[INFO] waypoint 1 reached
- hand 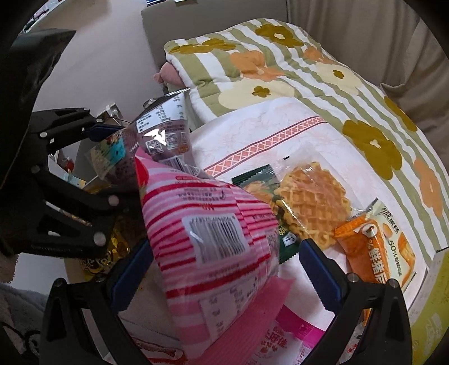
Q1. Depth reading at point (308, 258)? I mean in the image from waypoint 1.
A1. approximately 4 inches

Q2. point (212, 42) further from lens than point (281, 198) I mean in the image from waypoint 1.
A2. yes

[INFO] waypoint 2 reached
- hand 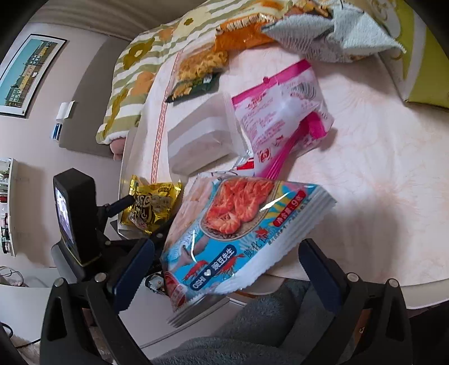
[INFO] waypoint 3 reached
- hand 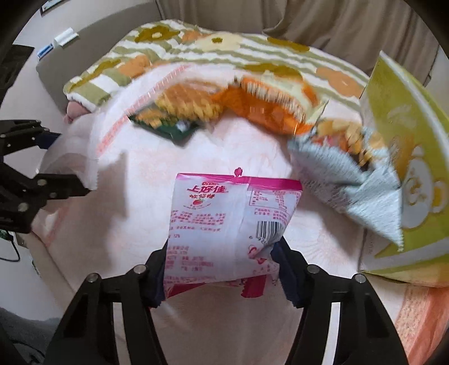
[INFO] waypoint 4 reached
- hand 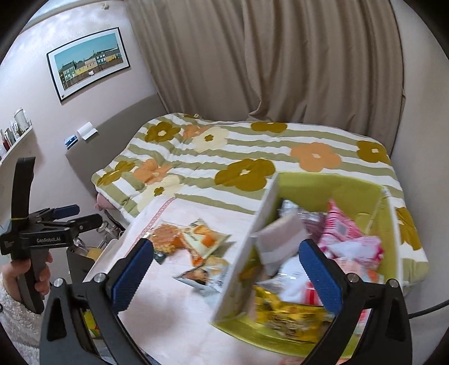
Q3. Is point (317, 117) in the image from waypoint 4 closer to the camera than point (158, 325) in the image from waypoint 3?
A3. no

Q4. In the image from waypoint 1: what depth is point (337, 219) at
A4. approximately 5 inches

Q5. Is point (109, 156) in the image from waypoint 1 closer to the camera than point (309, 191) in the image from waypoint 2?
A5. no

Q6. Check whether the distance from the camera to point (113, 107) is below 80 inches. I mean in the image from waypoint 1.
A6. yes

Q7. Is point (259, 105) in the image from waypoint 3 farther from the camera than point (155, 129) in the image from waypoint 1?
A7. yes

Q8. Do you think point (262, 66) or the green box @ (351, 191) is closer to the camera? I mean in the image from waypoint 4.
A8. the green box @ (351, 191)

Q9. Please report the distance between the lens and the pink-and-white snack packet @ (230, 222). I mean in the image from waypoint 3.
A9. approximately 4 inches

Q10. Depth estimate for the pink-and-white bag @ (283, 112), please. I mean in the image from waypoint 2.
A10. approximately 4 inches

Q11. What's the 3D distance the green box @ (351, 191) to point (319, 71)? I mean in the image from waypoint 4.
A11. approximately 42 inches

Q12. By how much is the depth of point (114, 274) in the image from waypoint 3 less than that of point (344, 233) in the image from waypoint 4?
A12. 5 inches

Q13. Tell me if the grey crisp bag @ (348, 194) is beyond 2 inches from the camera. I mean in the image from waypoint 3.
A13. yes

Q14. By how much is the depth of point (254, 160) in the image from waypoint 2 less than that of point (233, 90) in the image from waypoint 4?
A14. 46 inches

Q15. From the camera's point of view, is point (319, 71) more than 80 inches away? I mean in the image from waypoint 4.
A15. no

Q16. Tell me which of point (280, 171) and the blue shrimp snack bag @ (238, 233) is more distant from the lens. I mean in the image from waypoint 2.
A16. point (280, 171)

